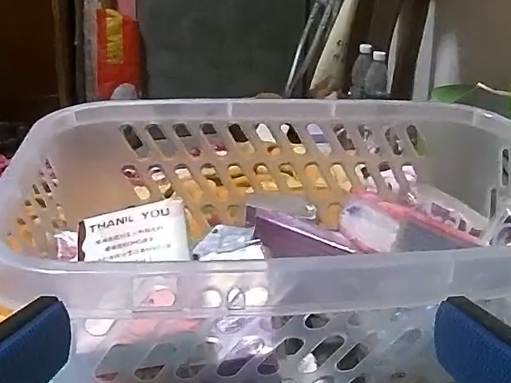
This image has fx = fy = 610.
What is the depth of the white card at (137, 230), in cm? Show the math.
Actual size: about 4.9 cm
Endpoints: (80, 233), (187, 228)
Size in the image = sqrt((187 - 80)^2 + (233 - 228)^2) = 107 px
Distance from the camera = focal length * actual size / size in the image = 610 * 4.9 / 107 = 27.9 cm
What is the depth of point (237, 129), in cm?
37.3
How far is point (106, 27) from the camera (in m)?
2.378
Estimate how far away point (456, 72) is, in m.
1.429
